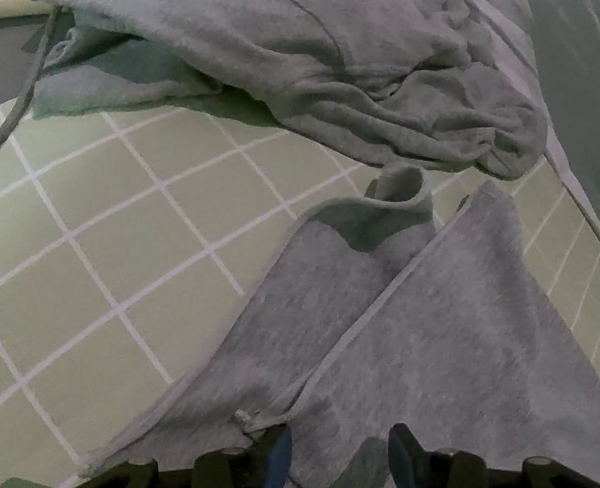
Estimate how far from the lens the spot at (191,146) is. Somewhere near 7.7 inches.
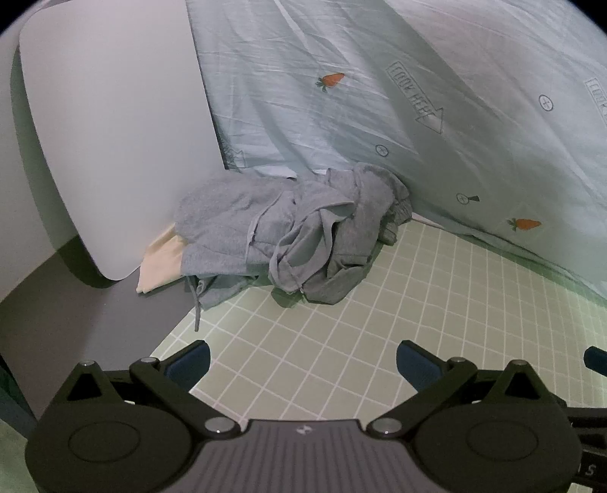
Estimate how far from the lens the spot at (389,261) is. Somewhere near 18.5 inches.
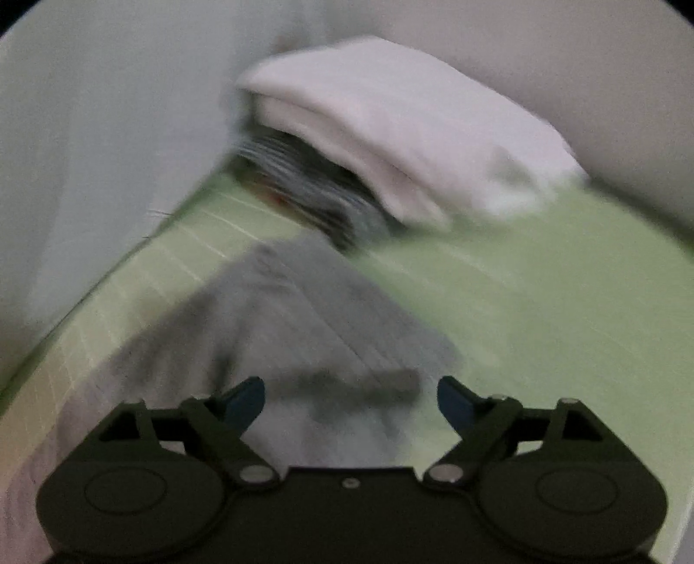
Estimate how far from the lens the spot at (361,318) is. Somewhere near 9.0 inches.
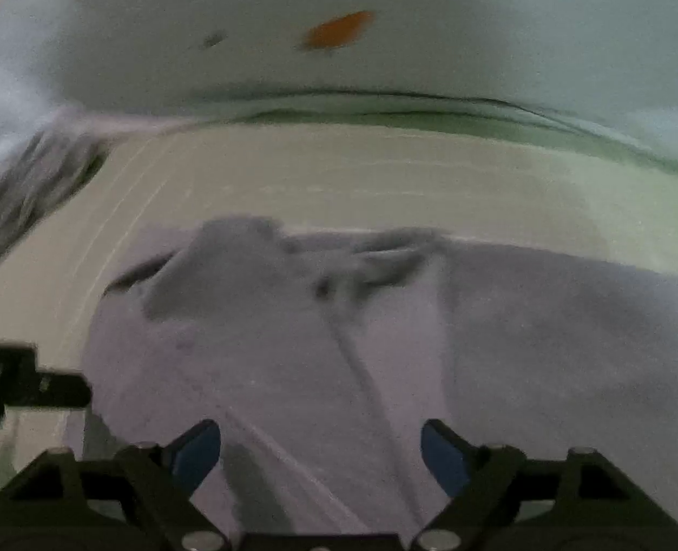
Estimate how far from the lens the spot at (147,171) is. Somewhere near 14.3 inches.
